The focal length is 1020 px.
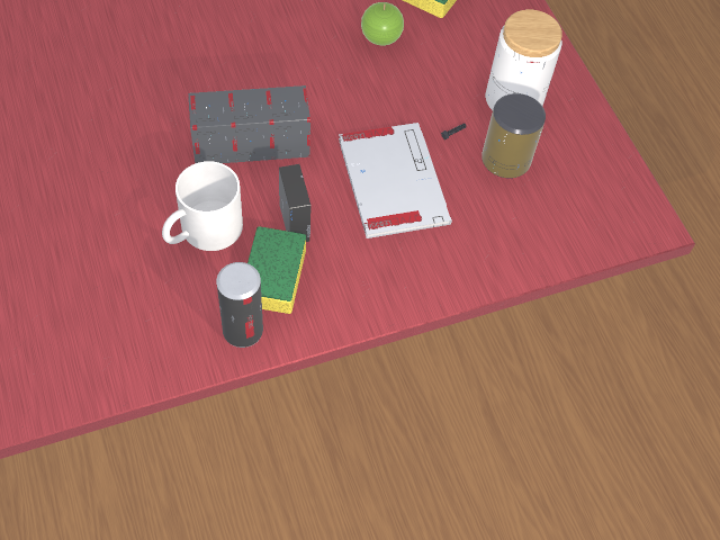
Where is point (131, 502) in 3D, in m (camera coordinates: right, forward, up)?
(-0.457, 2.038, -0.463)

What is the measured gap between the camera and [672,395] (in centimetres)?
222.9

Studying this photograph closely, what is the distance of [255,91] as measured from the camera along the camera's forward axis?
1.450 metres

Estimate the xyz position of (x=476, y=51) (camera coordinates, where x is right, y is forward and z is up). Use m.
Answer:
(0.186, 1.632, 0.350)

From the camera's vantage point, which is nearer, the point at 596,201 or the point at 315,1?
the point at 596,201

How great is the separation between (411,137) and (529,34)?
22.6cm

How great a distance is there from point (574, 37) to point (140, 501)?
5.462 feet

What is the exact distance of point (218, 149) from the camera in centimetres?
145.8

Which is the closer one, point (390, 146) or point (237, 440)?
point (390, 146)

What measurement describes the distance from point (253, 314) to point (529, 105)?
0.496 meters

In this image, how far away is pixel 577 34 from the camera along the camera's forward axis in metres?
2.780

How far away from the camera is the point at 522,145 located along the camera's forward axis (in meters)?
1.434

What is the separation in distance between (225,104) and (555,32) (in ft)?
1.569

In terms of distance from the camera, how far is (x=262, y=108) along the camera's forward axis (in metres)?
1.435

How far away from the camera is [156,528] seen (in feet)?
6.608

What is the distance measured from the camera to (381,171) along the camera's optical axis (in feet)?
4.868
